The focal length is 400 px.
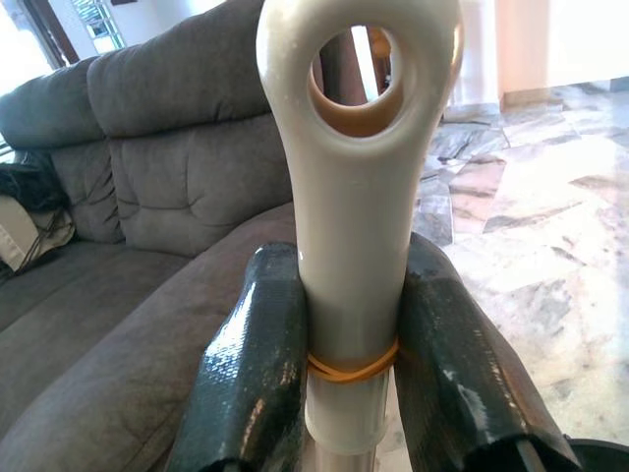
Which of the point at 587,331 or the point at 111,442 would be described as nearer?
the point at 111,442

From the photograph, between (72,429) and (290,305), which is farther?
(72,429)

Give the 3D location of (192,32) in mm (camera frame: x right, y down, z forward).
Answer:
(-256, -418, 828)

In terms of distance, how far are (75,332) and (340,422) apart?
0.912 metres

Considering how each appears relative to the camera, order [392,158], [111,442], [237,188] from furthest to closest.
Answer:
[237,188] > [111,442] > [392,158]

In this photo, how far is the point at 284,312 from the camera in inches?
2.59

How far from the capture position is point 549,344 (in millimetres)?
1013

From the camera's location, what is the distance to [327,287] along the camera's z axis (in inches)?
2.84

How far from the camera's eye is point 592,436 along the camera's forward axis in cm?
81.5

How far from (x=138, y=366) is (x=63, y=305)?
52.9 centimetres

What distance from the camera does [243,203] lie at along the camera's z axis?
0.850 m

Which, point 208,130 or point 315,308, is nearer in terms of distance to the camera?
point 315,308

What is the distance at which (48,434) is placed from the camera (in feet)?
1.624

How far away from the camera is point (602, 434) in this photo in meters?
0.813

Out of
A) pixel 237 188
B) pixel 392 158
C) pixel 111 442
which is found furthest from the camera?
pixel 237 188

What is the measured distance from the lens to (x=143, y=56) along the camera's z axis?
2.962 ft

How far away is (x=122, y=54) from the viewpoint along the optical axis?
0.972 meters

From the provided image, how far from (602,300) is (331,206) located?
1295 mm

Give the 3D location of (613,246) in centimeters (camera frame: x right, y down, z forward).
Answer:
(92.8, 3.5, 124.4)

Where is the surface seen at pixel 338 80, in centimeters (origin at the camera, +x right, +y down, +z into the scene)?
(4.9, -33.4, 86.4)

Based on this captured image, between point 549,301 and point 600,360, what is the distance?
21.8cm
